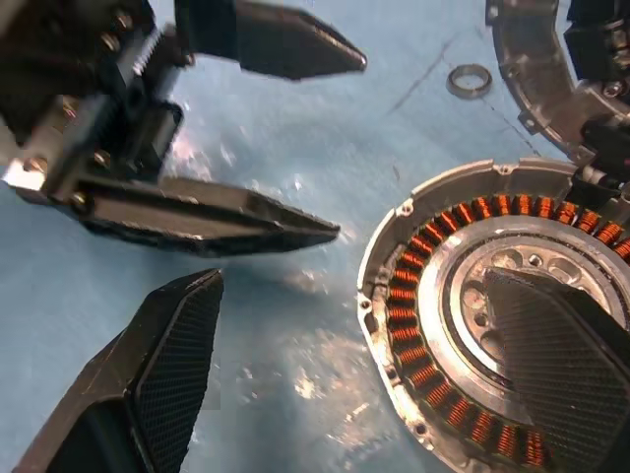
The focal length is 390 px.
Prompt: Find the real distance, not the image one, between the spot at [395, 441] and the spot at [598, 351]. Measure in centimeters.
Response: 8.1 cm

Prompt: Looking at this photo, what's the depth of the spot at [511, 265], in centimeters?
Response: 11.7 cm

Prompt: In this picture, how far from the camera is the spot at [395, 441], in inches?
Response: 5.0 in

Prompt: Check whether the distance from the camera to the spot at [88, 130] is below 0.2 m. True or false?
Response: true

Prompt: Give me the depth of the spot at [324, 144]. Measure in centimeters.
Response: 19.6 cm

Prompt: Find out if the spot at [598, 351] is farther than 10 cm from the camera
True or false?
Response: false

